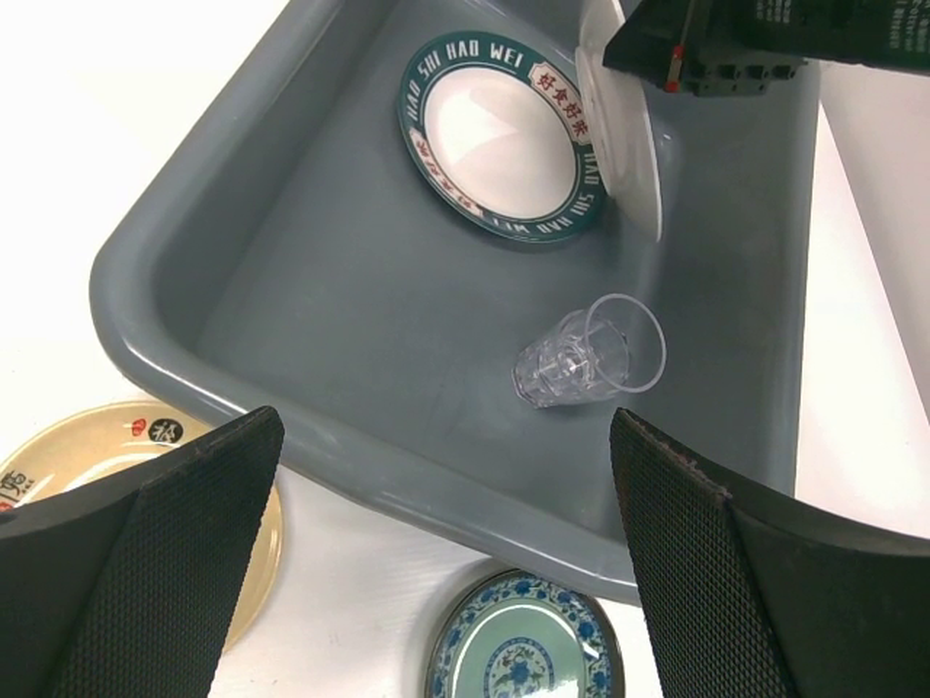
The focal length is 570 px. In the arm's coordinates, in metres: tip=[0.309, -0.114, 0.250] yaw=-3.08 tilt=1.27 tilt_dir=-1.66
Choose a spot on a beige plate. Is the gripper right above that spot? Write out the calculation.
Beige plate: pixel (108, 439)
Spot straight below the gripper: (351, 466)
Error right in the picture ≈ -0.103 m
Error up in the picture ≈ 0.026 m
Picture right, in the arm's axes = (cos(yaw), sin(yaw)) = (cos(-3.08), sin(-3.08)) = (-0.998, -0.062)
Picture up, in the arm's axes = (-sin(yaw), cos(yaw)) = (0.062, -0.998)
Move = error right × picture right + error up × picture up = -0.103 × (-0.998, -0.062) + 0.026 × (0.062, -0.998) = (0.104, -0.020) m
Target = tip + move = (0.309, -0.114) + (0.104, -0.020) = (0.413, -0.134) m
Length of the move = √(0.104² + (-0.020)²) = 0.106 m
Lined up (within 0.02 m)? 0.106 ≥ 0.02, so no
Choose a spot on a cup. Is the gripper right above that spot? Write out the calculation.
Cup: pixel (605, 352)
Spot straight below the gripper: (351, 466)
Error right in the picture ≈ 0.182 m
Error up in the picture ≈ 0.099 m
Picture right, in the arm's axes = (cos(yaw), sin(yaw)) = (cos(-3.08), sin(-3.08)) = (-0.998, -0.062)
Picture up, in the arm's axes = (-sin(yaw), cos(yaw)) = (0.062, -0.998)
Move = error right × picture right + error up × picture up = 0.182 × (-0.998, -0.062) + 0.099 × (0.062, -0.998) = (-0.175, -0.110) m
Target = tip + move = (0.309, -0.114) + (-0.175, -0.110) = (0.134, -0.224) m
Length of the move = √((-0.175)² + (-0.110)²) = 0.207 m
Lined up (within 0.02 m)? 0.207 ≥ 0.02, so no
